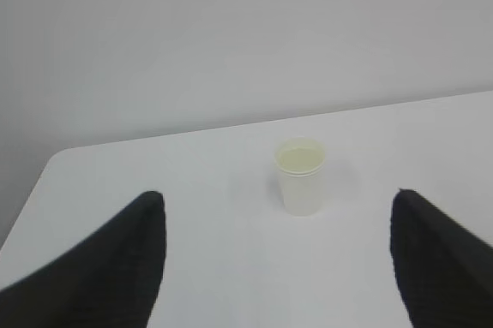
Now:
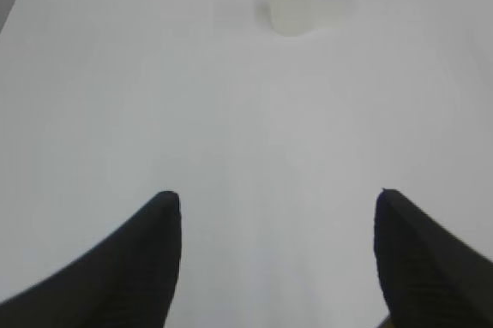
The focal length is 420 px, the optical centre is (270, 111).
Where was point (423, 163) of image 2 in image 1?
out of view
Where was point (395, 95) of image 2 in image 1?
hidden
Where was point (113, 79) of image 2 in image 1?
hidden
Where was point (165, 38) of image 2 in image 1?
[179, 217]
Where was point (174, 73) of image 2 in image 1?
[186, 257]
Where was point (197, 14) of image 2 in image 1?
[211, 191]
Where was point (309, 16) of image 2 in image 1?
[318, 199]
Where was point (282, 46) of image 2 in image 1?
[293, 228]
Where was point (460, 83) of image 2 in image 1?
hidden
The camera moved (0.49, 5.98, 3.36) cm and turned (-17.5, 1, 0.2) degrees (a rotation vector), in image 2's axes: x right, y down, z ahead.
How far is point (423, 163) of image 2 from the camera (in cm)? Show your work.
Match in image 1: out of view, so can't triangulate
Depth: about 39.4 cm
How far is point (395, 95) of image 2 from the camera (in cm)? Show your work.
Match in image 1: hidden, so can't triangulate
Depth: about 45.1 cm
